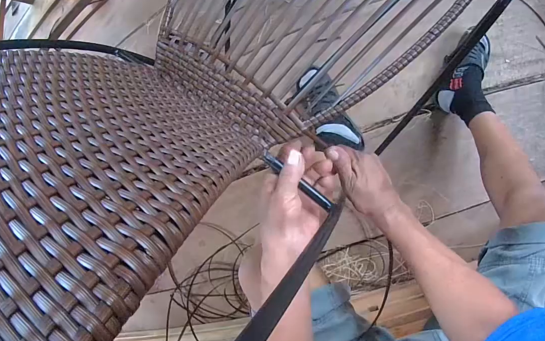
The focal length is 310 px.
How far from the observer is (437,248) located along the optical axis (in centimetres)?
32.0

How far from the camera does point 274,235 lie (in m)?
0.315

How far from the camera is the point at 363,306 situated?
0.630 metres

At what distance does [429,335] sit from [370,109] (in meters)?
0.536

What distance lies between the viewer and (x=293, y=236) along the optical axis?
1.051ft

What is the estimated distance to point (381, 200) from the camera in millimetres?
369

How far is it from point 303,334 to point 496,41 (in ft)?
2.734

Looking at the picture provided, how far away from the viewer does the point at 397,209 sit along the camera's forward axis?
0.368 meters

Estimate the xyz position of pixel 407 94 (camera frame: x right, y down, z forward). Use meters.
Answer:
(0.332, -0.199, 0.703)

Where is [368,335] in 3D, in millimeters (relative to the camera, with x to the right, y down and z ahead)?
(156, 256, 423)

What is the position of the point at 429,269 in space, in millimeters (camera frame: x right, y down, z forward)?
(183, 107, 308)

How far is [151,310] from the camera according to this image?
1.031m

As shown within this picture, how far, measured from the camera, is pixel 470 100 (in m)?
0.574

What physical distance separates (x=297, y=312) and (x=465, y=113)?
22.40 inches

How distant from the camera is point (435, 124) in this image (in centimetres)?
67.8

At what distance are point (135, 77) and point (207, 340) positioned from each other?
0.729 metres
